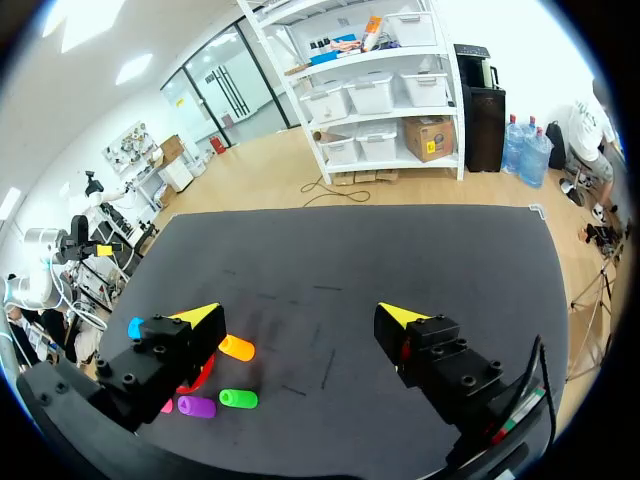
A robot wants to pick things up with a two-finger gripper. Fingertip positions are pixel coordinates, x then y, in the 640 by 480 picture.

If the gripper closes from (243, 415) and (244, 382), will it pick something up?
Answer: Yes

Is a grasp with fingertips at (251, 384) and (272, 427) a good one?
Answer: No

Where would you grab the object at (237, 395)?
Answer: [[241, 383], [242, 413]]

